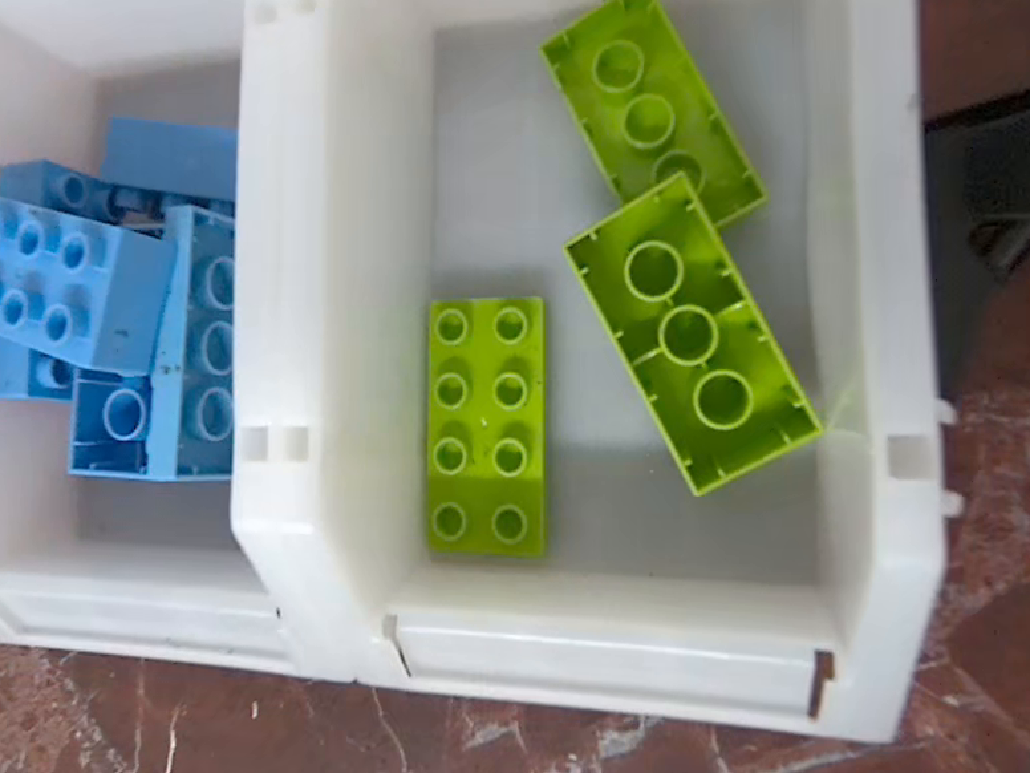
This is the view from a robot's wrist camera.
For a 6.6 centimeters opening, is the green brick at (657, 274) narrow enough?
yes

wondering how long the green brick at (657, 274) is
6.4 centimeters

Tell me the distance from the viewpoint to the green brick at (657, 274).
21.3 centimeters

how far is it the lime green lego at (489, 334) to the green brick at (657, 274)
4.8 centimeters

